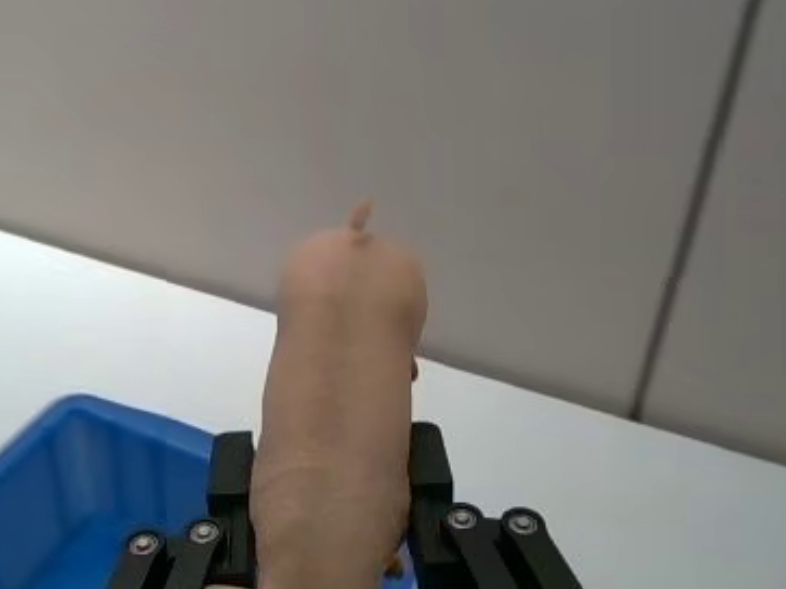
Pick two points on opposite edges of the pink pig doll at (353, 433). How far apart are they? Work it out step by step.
Physical size ≈ 2.7 cm
Edge pixels: (262, 411), (407, 447)
Size in pixels = √((407 - 262)² + (447 - 411)²) = 149 px
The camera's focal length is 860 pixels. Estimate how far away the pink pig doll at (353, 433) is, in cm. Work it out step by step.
Depth = focal length × physical size / size in pixels = 860 × 2.7 / 149 = 15.6 cm
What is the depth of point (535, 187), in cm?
46.0
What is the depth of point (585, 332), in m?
0.487
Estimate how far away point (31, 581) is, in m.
0.378
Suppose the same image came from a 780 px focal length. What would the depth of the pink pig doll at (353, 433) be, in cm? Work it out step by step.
Depth = focal length × physical size / size in pixels = 780 × 2.7 / 149 = 14.1 cm
